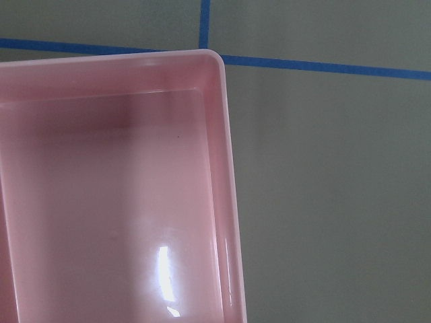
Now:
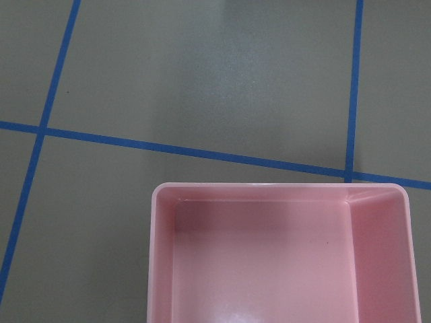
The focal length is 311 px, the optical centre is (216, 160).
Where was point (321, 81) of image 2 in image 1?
out of view
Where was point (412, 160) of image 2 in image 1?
[276, 35]
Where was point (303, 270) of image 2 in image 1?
[150, 169]
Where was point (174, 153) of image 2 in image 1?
out of view
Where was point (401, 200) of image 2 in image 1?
[218, 70]
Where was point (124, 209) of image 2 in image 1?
out of view
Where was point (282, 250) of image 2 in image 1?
[125, 149]
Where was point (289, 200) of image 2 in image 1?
[129, 92]
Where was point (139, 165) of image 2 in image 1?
out of view
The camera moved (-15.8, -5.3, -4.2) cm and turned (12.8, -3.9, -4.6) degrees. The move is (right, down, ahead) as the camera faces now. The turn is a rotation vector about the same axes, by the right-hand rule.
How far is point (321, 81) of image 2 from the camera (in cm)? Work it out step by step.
Same point in image 1: out of view, so can't triangulate
Depth by eye ≈ 42.7 cm
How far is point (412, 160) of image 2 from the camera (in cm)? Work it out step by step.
Same point in image 1: (276, 35)
Lens distortion: small
Without the rotation = (276, 35) rotated by (-12.8, 3.9, 4.6) degrees = (301, 115)
Parallax in x = 301 - 412 = -111 px
Pixels from centre = 301 - 216 = 85 px
Depth = (focal length * move right - pixels from centre * move ahead) / parallax = (311 * (-15.8) - 85 * (-4.2)) / (-111) = (-4913.8 - (-357)) / (-111) = -4556.8 / (-111) = 41.1 cm
